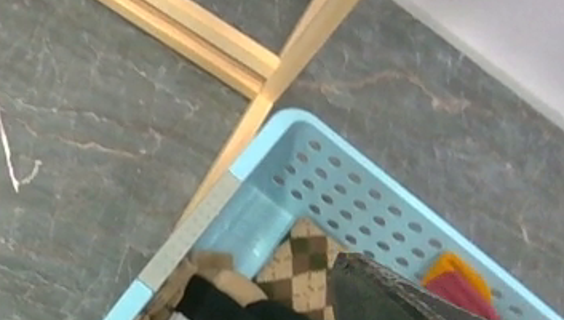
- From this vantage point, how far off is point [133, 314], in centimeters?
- Approximately 31.2 cm.
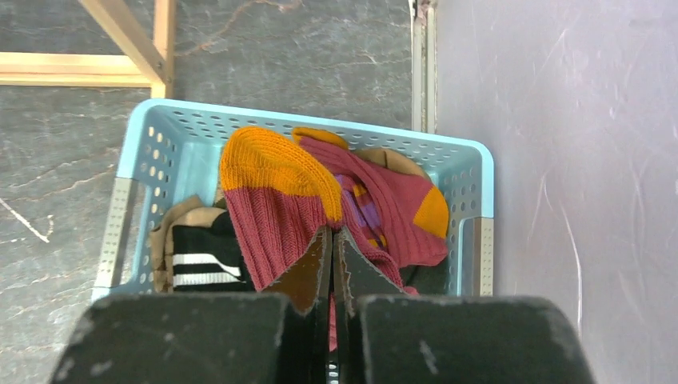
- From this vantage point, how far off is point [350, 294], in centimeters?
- Approximately 7.7 cm.
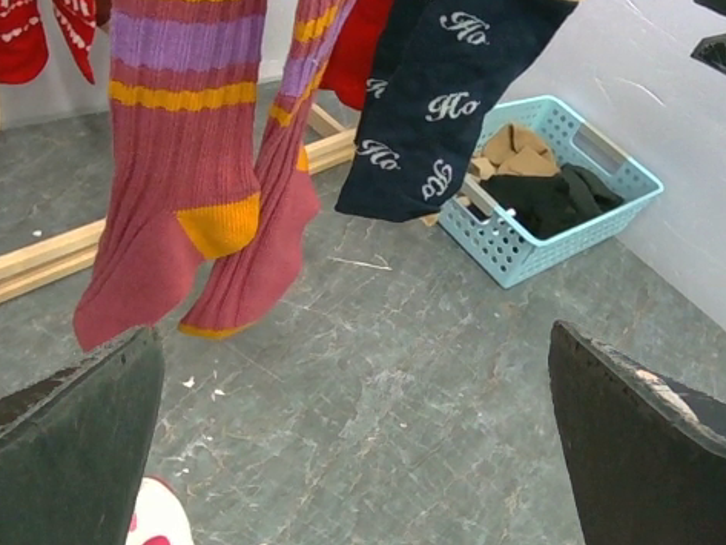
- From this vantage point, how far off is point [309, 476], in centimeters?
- Approximately 51.8 cm.
